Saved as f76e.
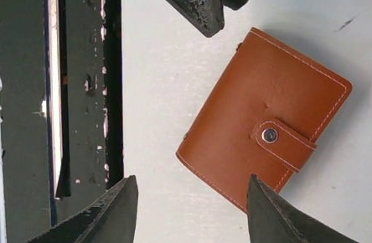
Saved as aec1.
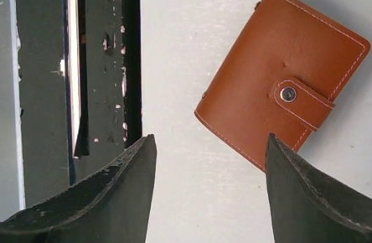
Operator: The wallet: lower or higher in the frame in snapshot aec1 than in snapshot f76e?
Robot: higher
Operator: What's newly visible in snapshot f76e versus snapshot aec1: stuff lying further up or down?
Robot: up
